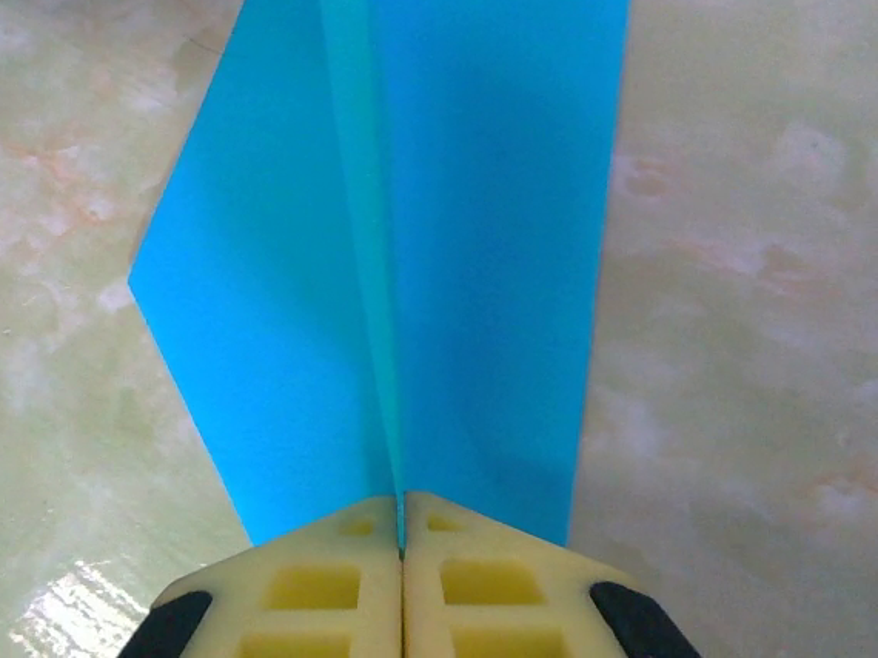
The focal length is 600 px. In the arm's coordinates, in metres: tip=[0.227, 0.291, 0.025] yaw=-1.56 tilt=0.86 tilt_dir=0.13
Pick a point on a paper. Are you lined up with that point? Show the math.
Paper: pixel (365, 268)
Where the gripper would land, going straight down: (412, 527)
Offset right in the picture ≈ -0.007 m
Offset up in the picture ≈ 0.050 m
Picture right, in the arm's axes = (cos(yaw), sin(yaw)) = (cos(-1.56), sin(-1.56)) = (0.011, -1.000)
Picture up, in the arm's axes = (-sin(yaw), cos(yaw)) = (1.000, 0.011)
Move = offset right * picture right + offset up * picture up = -0.007 * (0.011, -1.000) + 0.050 * (1.000, 0.011) = (0.050, 0.008) m
Goal = tip + move = (0.227, 0.291) + (0.050, 0.008) = (0.277, 0.299) m
Distance to move = sqrt(0.050^2 + 0.008^2) = 0.051 m
Lined up (within 0.02 m)? 0.051 >= 0.02, so no
